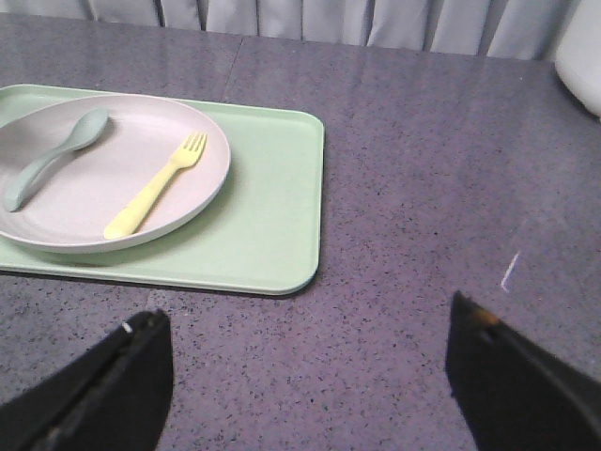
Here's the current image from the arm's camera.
Q1. Should you shift left or right to be lined up with the tray at <277, 188>?
A1. The tray at <277, 188>? left.

Q2. Please say distance from gripper finger tip until the fork at <155, 197>.
A2. Around 13.1 inches to the fork at <155, 197>.

Q3. Quick one: depth of the tray at <277, 188>?
A3. About 17.6 inches.

